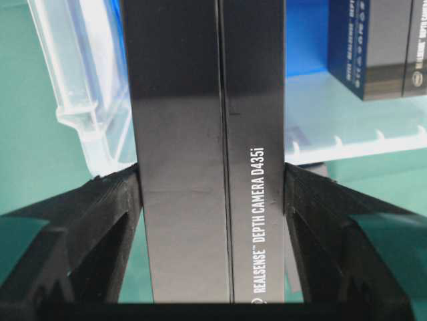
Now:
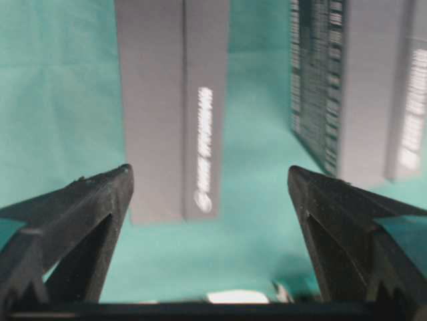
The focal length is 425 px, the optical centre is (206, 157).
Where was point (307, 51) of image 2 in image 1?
hidden
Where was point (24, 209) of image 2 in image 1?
on the gripper
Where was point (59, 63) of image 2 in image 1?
hidden
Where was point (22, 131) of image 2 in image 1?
hidden
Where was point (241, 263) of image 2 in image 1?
out of view
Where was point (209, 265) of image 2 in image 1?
out of view
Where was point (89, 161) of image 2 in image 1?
[143, 267]
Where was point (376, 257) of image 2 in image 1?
on the gripper
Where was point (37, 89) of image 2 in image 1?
hidden
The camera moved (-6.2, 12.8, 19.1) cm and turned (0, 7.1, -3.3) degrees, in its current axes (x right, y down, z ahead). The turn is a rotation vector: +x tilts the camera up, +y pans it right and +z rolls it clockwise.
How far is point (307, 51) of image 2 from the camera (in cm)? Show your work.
In image 1: hidden, so can't triangulate
Depth by eye: about 28.6 cm
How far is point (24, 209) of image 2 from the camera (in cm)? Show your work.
In image 1: it moves with the camera, so can't triangulate
Depth by eye: about 11.0 cm
